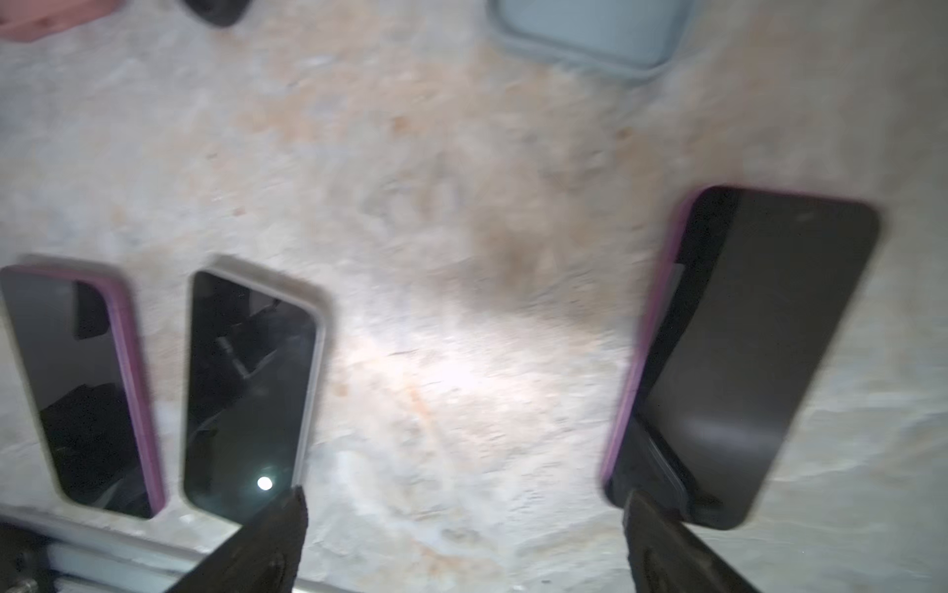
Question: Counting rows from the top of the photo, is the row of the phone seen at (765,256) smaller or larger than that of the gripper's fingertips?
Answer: smaller

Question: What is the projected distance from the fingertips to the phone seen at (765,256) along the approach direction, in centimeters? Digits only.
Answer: 6.5

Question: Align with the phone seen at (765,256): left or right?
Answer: right

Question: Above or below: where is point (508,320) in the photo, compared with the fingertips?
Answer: above

